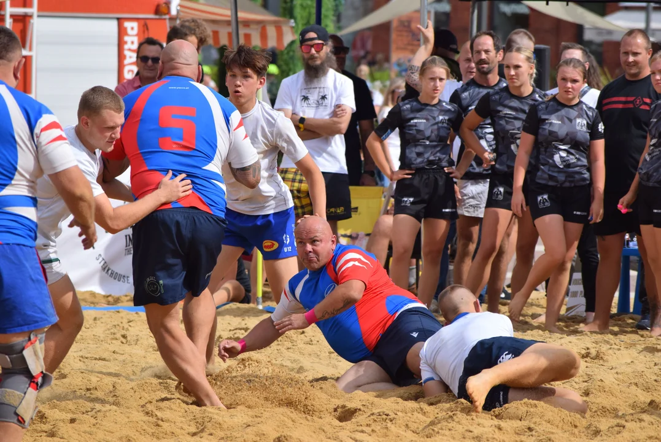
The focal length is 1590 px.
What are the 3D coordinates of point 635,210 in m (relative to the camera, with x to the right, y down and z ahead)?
(2.51, -0.08, 13.05)

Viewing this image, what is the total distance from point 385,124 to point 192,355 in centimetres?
616

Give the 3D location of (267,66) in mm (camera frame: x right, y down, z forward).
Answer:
(-418, -1022, 10500)

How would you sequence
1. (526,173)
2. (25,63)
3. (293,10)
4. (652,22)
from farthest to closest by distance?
(652,22), (293,10), (25,63), (526,173)

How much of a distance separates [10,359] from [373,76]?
49.8 meters

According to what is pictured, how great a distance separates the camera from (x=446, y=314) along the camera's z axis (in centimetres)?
884

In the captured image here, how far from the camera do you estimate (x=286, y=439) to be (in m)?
6.89

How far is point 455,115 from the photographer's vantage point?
13.7 metres

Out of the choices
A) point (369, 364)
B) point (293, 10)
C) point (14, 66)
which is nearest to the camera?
point (14, 66)

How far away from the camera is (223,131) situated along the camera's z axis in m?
8.37

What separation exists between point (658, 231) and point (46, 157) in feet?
22.3

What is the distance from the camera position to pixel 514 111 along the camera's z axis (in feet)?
43.8

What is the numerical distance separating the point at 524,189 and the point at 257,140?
361 cm

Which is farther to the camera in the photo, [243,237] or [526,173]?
[526,173]

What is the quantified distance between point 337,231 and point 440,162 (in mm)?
1658

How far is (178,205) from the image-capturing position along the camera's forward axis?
308 inches

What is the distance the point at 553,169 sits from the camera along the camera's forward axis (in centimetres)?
1255

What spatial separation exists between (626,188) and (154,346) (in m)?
4.18

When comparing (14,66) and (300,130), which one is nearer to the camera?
(14,66)

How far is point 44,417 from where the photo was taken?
26.1ft

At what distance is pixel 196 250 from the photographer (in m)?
7.93

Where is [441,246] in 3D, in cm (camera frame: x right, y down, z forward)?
(96, 22, 1364)
